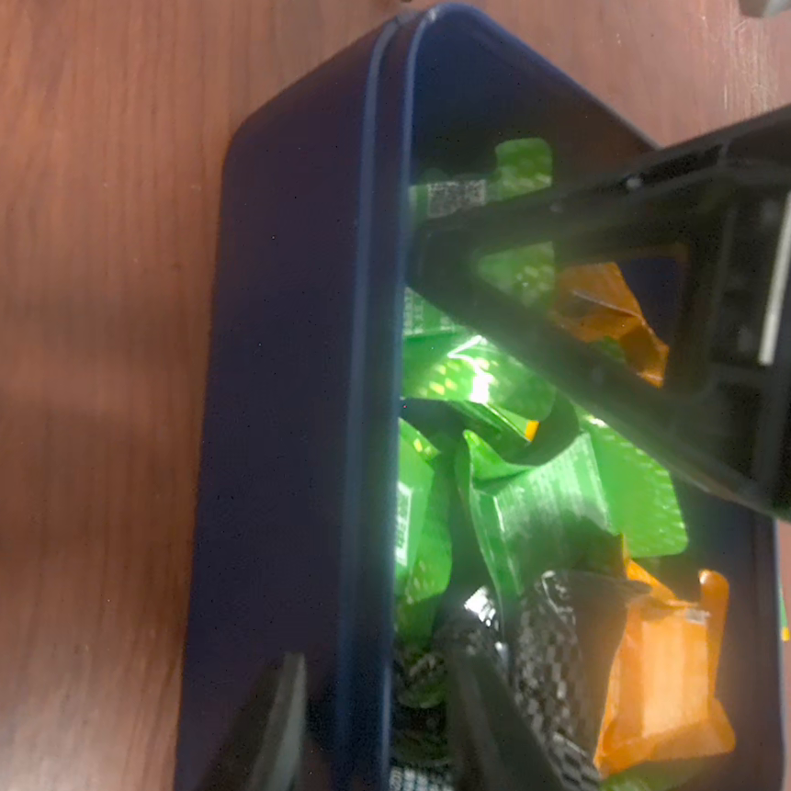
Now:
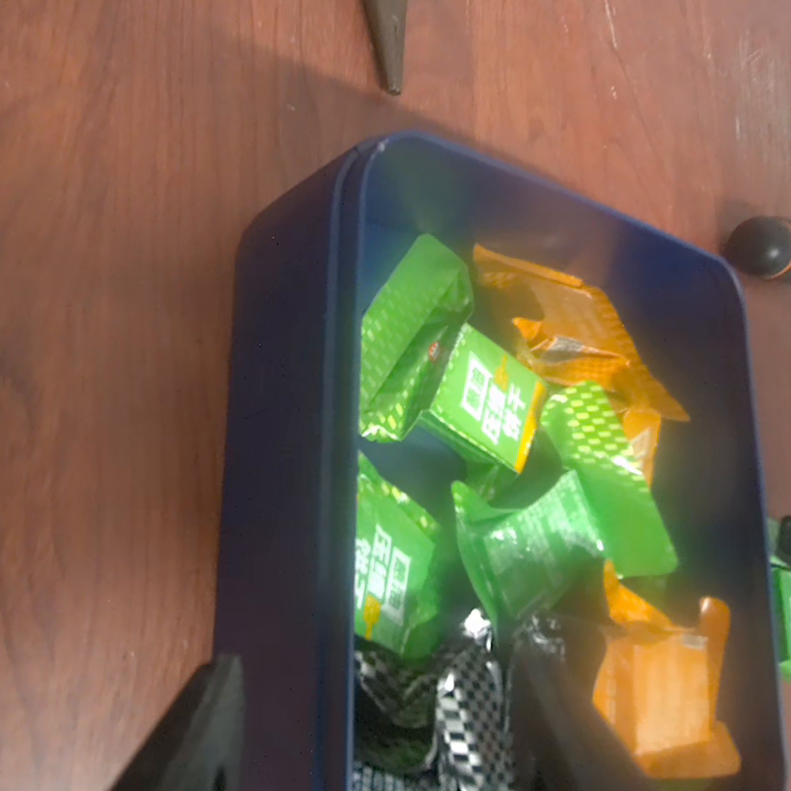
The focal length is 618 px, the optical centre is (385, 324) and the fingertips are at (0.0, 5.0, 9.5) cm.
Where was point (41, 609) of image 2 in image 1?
out of view
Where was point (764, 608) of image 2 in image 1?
[767, 583]
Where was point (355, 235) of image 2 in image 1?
[401, 111]
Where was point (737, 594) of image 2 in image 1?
[736, 568]
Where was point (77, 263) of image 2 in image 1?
[22, 150]
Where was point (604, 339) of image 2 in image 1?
[619, 296]
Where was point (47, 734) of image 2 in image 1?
out of view
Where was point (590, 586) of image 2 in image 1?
[595, 560]
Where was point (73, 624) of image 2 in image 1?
[11, 612]
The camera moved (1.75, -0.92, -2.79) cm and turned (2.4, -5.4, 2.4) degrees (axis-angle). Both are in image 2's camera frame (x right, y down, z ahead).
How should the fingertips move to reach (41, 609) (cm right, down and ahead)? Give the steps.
Match in image 1: out of view, so can't triangulate
Depth ≈ 13.8 cm
Right of the camera ≈ -7.7 cm
Down from the camera ≈ 6.0 cm
From the fingertips = (right, down, depth) − fingertips = (-7.7, 6.0, 13.8) − (0.0, 5.0, 9.5) = (-7.7, 1.0, 4.3) cm
If I closed now, would that point be between the fingertips? no
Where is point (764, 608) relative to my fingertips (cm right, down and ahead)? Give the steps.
Match in image 1: (767, 583)
Lens distortion: small
With the camera's turn undone = (767, 583) rotated by (-2.4, 5.4, -2.4) degrees = (874, 614)
Shift in x = 874 − 764 = 110 px
Pixels from centre = 874 − 385 = 489 px
Depth = (focal length × move right − pixels from centre × move ahead) ÷ shift = (618 × 1.75 − 489 × (-2.79)) ÷ 110 = (1081.5 − (-1364.31)) ÷ 110 = 2445.81 ÷ 110 = 22.2 cm
Right of the camera ≈ 13.7 cm
Down from the camera ≈ 9.6 cm
From the fingertips = (right, down, depth) − fingertips = (13.7, 9.6, 22.2) − (0.0, 5.0, 9.5) = (13.7, 4.6, 12.7) cm
If I closed now, would that point be between the fingertips? no
